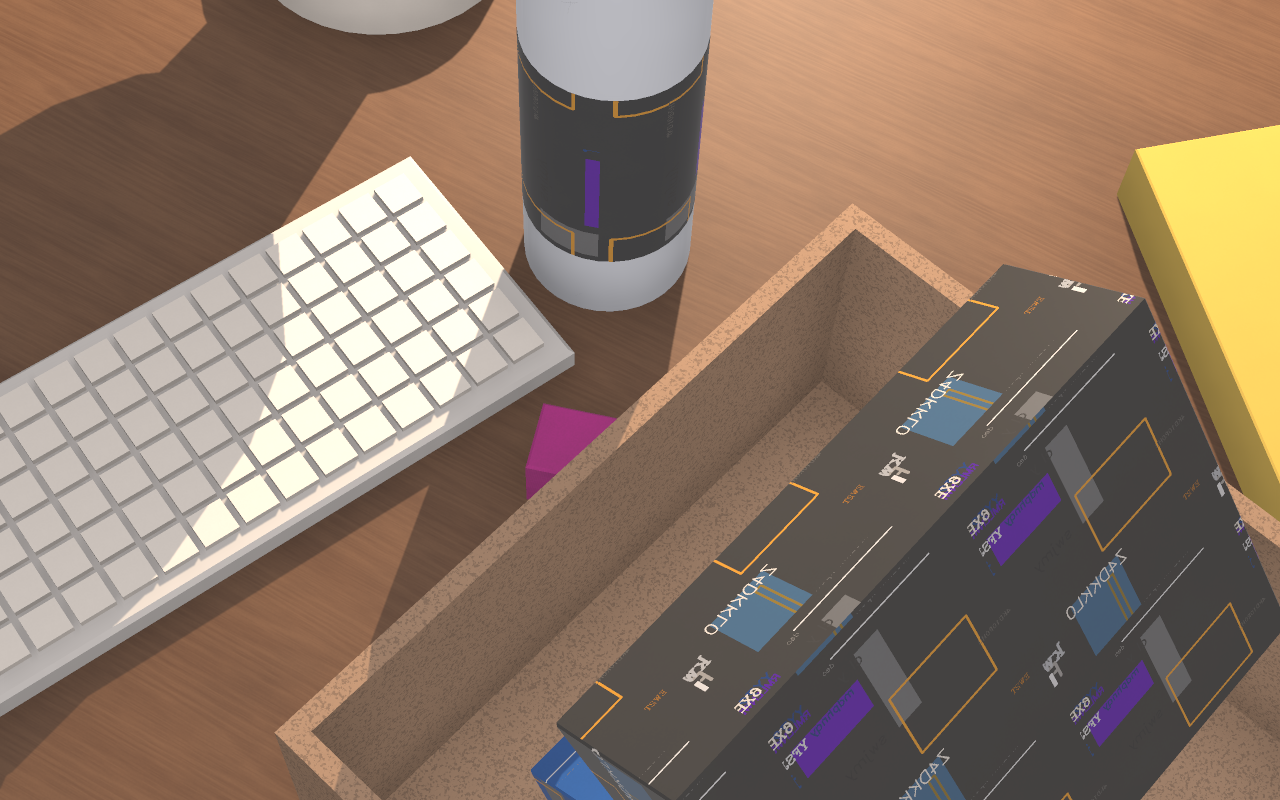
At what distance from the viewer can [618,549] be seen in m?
0.789

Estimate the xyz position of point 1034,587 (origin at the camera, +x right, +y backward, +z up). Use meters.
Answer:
(0.121, -0.602, -0.057)

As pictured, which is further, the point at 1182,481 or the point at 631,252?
the point at 631,252

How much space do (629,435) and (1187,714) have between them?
8.50 inches

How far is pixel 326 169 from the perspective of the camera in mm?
915

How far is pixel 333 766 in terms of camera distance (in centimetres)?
64.7

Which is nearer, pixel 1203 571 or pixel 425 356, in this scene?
pixel 1203 571

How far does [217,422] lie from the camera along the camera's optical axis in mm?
827

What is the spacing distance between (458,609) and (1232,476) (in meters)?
0.360

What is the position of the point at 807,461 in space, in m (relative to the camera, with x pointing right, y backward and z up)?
(0.072, -0.843, -0.026)

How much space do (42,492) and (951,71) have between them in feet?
1.534

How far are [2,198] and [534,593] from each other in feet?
1.119

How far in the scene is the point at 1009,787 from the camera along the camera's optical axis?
61.7 cm

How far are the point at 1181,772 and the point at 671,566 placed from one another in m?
0.219

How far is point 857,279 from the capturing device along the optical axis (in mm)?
785

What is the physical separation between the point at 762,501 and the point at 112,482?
271 millimetres

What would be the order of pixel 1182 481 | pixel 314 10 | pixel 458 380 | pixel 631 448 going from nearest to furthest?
1. pixel 1182 481
2. pixel 631 448
3. pixel 458 380
4. pixel 314 10

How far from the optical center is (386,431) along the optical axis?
0.827 m

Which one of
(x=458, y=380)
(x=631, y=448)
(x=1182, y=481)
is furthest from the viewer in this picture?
(x=458, y=380)

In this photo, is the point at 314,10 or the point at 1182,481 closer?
the point at 1182,481

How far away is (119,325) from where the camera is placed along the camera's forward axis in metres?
0.853

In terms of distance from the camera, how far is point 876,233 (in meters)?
0.760

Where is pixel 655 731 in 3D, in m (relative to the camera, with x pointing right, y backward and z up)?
(0.004, -0.562, -0.095)
